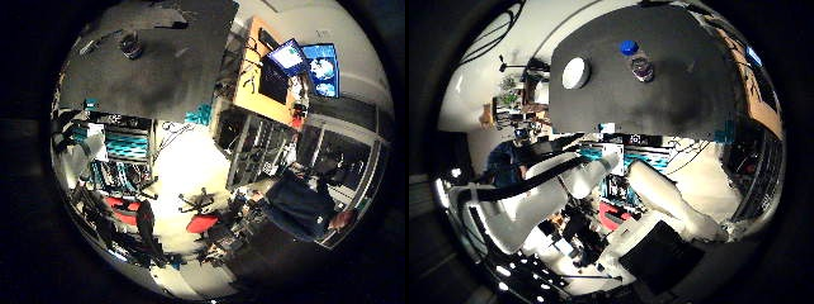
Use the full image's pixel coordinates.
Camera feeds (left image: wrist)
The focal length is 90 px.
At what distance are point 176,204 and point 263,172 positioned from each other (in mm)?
2109

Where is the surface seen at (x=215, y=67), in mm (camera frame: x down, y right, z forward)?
(-274, -17, 396)

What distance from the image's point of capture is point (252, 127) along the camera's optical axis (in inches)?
21.49

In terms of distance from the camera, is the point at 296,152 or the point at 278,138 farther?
the point at 296,152

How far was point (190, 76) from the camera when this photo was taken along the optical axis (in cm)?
35.4

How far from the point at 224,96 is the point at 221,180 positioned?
1.887m

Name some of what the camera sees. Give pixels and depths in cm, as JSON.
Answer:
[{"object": "dark table", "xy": [177, 64], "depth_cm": 31.9}, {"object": "orange desk", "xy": [247, 93], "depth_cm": 55.8}]

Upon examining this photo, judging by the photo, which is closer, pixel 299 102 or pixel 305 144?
pixel 299 102

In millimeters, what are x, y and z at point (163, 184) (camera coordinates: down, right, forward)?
(1024, -1019, 1468)

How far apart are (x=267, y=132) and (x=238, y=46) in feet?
3.491

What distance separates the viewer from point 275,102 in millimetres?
727

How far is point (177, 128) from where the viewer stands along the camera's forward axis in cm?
130.9

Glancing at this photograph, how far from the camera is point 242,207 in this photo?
10.659 feet

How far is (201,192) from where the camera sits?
1937 mm

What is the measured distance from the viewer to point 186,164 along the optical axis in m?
1.616

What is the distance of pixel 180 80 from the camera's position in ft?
1.113

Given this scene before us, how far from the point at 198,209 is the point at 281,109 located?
8.432 feet

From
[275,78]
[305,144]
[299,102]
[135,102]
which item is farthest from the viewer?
[305,144]
